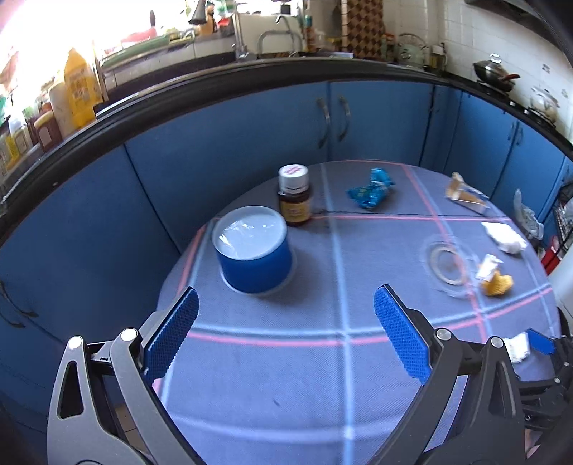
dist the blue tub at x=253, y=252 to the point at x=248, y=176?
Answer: 21.5 cm.
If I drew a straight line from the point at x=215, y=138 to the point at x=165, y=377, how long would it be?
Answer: 30.9 cm.
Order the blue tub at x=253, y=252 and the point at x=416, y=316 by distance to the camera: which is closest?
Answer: The point at x=416, y=316.
